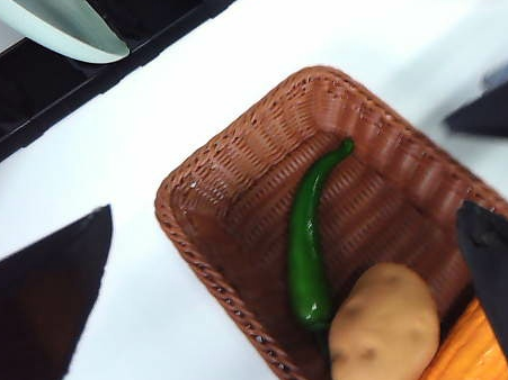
How should I move — left/right, up/down — so the gripper aims at the basket near (183, 229), in mm? A rough figure will do. Say it as you would aloud.
seventy-eight millimetres to the left, then one hundred forty-three millimetres down
Say how far the tool tip is from the orange corn near (472, 355). Use mm. A rough figure will do. Say it as you would aloud.
two hundred forty-six millimetres
Is the tan potato near (382, 328) less than 500 millimetres away from the gripper tips or not? Reply YES or NO.
YES
lateral/vertical alignment correction for the green cucumber near (306, 243)
Use mm. A rough figure will do. Say it as you would aloud.
sixteen millimetres to the right, then one hundred fifty-seven millimetres down
how far away is the basket near (183, 229) from the camera in this shot
Use mm. A rough figure will do. Say it as you would aloud.
three hundred eighty-seven millimetres
After a 100 millimetres push forward along its pointing axis, is the end effector still shy of the green cucumber near (306, 243)? Reply YES or NO.
YES
